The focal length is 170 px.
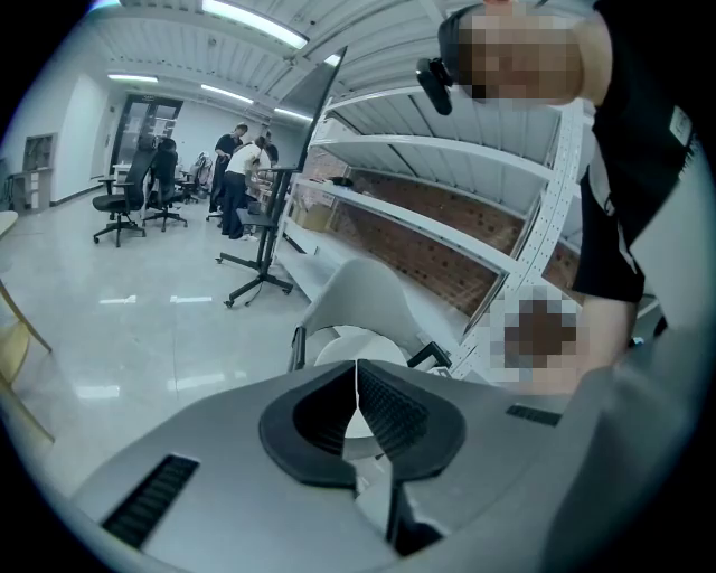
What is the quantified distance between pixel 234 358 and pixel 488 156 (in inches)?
64.58

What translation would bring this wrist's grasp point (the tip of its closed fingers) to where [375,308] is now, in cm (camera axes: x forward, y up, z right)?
(52.8, -5.2, 7.0)

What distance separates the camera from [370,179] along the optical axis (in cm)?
172.1

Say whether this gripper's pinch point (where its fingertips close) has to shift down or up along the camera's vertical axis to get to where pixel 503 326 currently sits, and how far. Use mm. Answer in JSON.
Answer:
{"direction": "down", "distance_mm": 126}

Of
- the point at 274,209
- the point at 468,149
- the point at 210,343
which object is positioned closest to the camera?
the point at 468,149

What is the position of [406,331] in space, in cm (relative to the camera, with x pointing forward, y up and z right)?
(63.0, -20.0, 20.3)

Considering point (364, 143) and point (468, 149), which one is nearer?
point (468, 149)

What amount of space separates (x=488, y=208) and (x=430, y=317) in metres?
0.967

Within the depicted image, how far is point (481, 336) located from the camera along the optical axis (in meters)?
0.582

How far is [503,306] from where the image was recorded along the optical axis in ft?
1.727

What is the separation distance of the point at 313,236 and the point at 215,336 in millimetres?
1029

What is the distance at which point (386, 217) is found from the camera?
5.109ft

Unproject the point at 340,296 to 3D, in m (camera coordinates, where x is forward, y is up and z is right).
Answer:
(0.586, -0.053, -0.050)

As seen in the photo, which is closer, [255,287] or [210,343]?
[210,343]

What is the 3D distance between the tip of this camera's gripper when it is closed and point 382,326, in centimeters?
56.0

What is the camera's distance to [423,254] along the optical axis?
4.559 ft

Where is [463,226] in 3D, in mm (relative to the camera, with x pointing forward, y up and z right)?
(1155, 427, 852)

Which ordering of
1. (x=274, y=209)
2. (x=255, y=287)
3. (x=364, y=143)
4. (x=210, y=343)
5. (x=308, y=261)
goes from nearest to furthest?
1. (x=210, y=343)
2. (x=364, y=143)
3. (x=274, y=209)
4. (x=255, y=287)
5. (x=308, y=261)

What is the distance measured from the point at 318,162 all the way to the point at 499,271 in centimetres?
286.4

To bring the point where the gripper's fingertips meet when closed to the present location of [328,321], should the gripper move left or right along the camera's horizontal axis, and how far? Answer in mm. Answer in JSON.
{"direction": "left", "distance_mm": 104}

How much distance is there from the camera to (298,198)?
4.919 feet

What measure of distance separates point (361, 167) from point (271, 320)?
1.843 meters

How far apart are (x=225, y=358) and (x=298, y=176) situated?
68.92 inches

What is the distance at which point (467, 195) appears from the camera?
107.1cm

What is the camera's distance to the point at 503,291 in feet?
1.724

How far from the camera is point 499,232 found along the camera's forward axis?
983 mm

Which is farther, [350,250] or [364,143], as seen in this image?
[350,250]
